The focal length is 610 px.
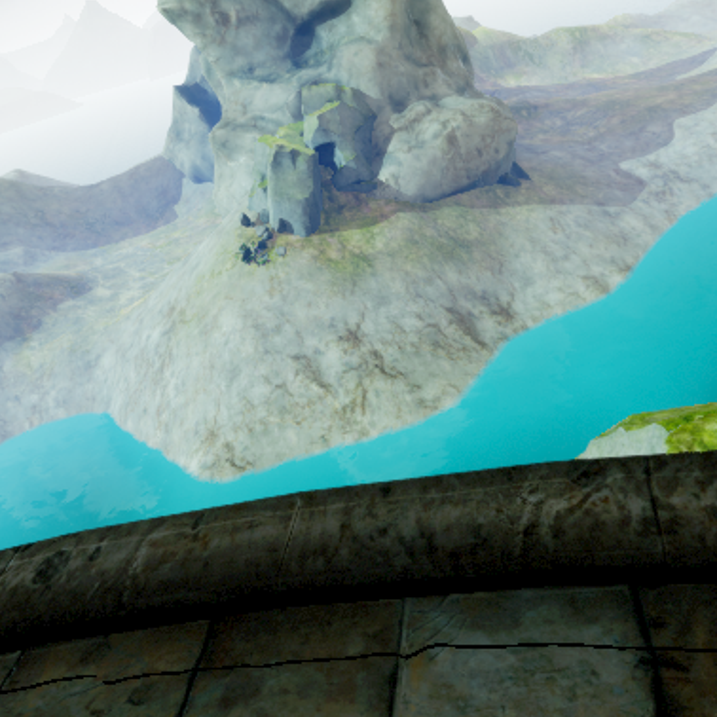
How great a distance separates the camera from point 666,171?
37.1 m

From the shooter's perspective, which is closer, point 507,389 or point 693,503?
point 693,503

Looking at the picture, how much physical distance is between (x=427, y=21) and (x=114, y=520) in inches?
1288

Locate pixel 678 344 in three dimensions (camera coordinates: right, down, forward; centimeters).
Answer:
(1498, -66, 2668)

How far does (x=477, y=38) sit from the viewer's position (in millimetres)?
63306

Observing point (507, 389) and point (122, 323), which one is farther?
point (122, 323)

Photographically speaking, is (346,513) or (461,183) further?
(461,183)

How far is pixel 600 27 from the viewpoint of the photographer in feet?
205

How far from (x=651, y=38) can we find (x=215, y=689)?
74636 millimetres

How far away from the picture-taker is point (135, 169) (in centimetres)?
6305

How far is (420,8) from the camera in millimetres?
36792

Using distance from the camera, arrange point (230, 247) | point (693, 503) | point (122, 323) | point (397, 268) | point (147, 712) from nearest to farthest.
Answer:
point (693, 503) → point (147, 712) → point (397, 268) → point (230, 247) → point (122, 323)

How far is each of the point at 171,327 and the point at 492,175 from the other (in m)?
19.2

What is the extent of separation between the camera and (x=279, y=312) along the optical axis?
2948 centimetres

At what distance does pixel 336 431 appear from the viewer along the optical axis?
1068 inches

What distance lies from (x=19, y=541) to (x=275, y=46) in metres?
30.6

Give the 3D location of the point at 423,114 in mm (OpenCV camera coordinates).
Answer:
(3786, -13393, 33763)

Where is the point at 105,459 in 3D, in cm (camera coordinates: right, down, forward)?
(-1340, 556, 3477)

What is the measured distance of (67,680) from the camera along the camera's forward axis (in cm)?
139

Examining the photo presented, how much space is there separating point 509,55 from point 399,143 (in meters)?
37.8

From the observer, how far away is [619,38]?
61.4 m

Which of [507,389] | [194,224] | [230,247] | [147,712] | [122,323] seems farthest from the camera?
[194,224]

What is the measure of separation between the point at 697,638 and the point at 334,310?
28474mm
